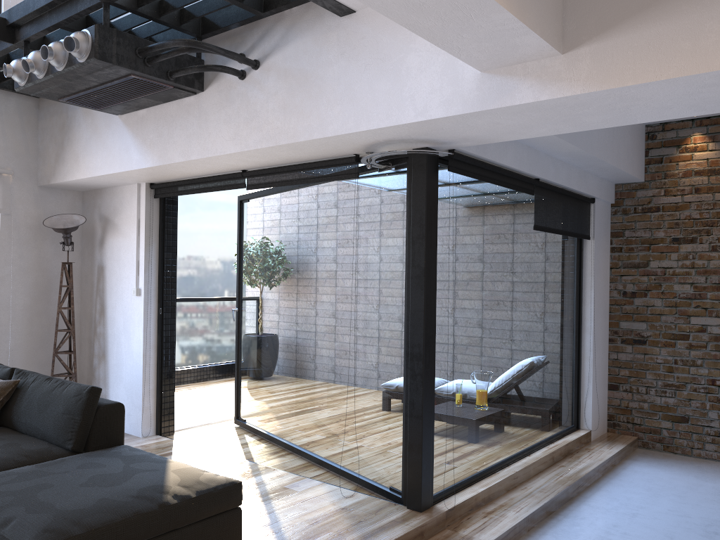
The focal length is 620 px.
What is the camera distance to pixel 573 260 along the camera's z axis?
17.9 ft

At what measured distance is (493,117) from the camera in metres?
2.85

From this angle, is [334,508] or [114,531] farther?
[334,508]

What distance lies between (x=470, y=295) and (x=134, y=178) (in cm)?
273

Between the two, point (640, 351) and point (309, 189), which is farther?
point (640, 351)

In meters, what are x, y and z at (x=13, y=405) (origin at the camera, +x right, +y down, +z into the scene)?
(-2.10, 0.76, 3.78)

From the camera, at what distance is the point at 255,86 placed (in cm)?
363

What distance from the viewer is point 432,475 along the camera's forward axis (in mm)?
3589

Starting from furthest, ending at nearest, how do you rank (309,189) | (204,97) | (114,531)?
(309,189) > (204,97) > (114,531)

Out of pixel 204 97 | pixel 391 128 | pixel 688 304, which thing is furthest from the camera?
pixel 688 304

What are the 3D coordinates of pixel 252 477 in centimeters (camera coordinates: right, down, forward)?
(-70, 129, 406)

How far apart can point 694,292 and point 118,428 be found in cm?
473

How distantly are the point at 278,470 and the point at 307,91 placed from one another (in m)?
2.48

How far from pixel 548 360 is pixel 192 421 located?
127 inches

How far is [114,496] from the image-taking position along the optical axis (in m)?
2.61

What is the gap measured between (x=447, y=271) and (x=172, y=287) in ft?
8.39

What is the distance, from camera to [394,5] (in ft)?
6.84

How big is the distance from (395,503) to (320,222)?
197 cm

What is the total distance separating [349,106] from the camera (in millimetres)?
3193

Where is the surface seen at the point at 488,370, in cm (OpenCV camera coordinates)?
(87, 62, 421)

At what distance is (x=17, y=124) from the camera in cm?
517

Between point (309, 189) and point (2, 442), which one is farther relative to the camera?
point (309, 189)

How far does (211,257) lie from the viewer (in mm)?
42725
